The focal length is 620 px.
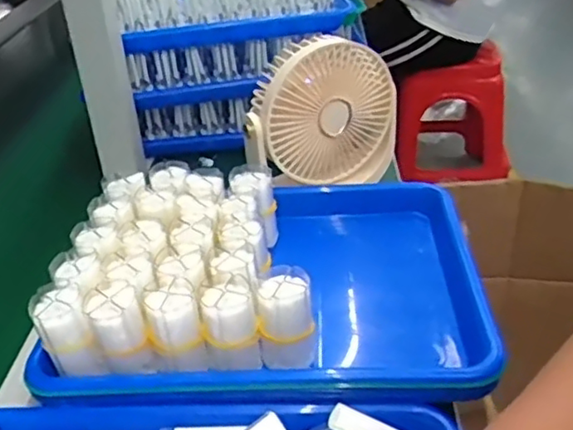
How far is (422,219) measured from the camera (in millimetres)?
590

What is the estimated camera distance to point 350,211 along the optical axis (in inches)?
23.91

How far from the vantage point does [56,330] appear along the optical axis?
0.417 metres

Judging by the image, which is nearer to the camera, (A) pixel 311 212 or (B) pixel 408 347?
(B) pixel 408 347

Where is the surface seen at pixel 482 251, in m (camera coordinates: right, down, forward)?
(0.263, 0.049, 0.845)

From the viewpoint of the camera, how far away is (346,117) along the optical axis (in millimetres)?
609

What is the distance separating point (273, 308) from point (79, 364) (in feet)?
0.474

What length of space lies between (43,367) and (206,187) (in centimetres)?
19.0

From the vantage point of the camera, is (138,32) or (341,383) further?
(138,32)

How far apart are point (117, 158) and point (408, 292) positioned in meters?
0.359

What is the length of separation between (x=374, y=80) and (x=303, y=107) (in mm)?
103

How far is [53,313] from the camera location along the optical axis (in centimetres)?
41.8

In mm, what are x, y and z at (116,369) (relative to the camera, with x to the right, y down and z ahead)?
(-118, 107, 436)

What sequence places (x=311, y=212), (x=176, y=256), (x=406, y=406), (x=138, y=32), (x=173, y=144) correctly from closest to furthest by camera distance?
1. (x=406, y=406)
2. (x=176, y=256)
3. (x=311, y=212)
4. (x=138, y=32)
5. (x=173, y=144)

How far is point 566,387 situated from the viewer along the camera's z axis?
29.5 centimetres

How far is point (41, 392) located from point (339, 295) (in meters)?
0.239

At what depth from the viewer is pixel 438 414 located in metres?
0.402

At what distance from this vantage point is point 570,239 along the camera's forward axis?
0.802 m

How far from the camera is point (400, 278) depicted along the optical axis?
1.751 feet

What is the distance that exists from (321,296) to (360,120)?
7.66 inches

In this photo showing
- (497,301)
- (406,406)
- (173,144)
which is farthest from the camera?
(497,301)

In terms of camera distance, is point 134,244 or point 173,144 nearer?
point 134,244

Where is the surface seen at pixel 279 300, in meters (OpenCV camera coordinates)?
(-0.005, 0.056, 0.408)
